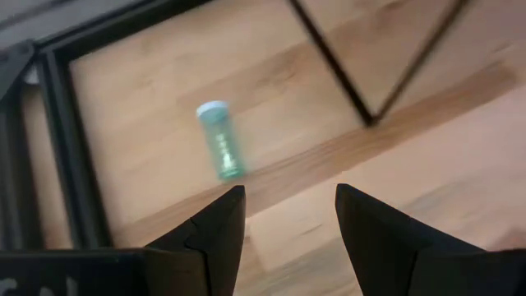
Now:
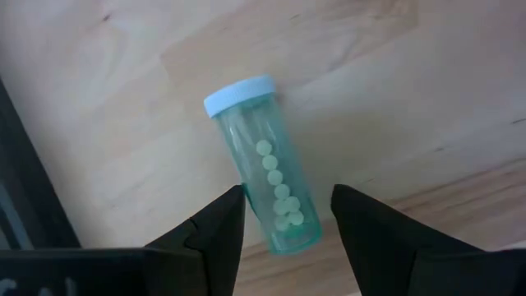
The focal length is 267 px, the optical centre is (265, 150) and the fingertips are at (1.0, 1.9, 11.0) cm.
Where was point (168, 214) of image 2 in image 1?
[165, 175]
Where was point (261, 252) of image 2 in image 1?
[210, 194]
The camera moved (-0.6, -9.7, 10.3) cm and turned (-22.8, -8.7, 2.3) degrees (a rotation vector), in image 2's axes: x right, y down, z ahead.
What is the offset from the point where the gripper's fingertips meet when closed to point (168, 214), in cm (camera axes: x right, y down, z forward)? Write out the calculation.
In image 1: (165, 175)
Lens distortion: small
Corrected for the turn = (165, 175) rotated by (22.8, 8.7, -2.3) degrees = (205, 70)
Shift in y = 70 − 214 = -144 px
Pixels from centre = 70 − 150 = -80 px
Depth = (focal length × move down − pixels from centre × move ahead) ÷ shift = (267 × (-9.7) − (-80) × 10.3) ÷ (-144) = (-2589.9 − (-824)) ÷ (-144) = -1765.9 ÷ (-144) = 12.3 cm
Right of the camera = (x − centre x) × depth ÷ focal length = (168 − 265) × 12.3 ÷ 267 = -4.5 cm
Down from the camera = (y − centre y) × depth ÷ focal length = (214 − 150) × 12.3 ÷ 267 = 2.9 cm
From the fingertips = (right, down, depth) − fingertips = (-4.5, 2.9, 12.3) − (1.0, 1.9, 11.0) = (-5.5, 1.0, 1.3) cm
Would the fingertips close on that exact spot? no
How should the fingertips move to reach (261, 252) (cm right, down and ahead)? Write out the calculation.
In image 1: (210, 194)
Lens distortion: small
Corrected for the turn = (210, 194) rotated by (22.8, 8.7, -2.3) degrees = (251, 88)
Shift in y = 88 − 252 = -164 px
Pixels from centre = 88 − 150 = -62 px
Depth = (focal length × move down − pixels from centre × move ahead) ÷ shift = (267 × (-9.7) − (-62) × 10.3) ÷ (-164) = (-2589.9 − (-638.6)) ÷ (-164) = -1951.3 ÷ (-164) = 11.9 cm
Right of the camera = (x − centre x) × depth ÷ focal length = (261 − 265) × 11.9 ÷ 267 = -0.2 cm
Down from the camera = (y − centre y) × depth ÷ focal length = (252 − 150) × 11.9 ÷ 267 = 4.5 cm
From the fingertips = (right, down, depth) − fingertips = (-0.2, 4.5, 11.9) − (1.0, 1.9, 11.0) = (-1.2, 2.6, 0.9) cm
Would the fingertips close on that exact spot? no
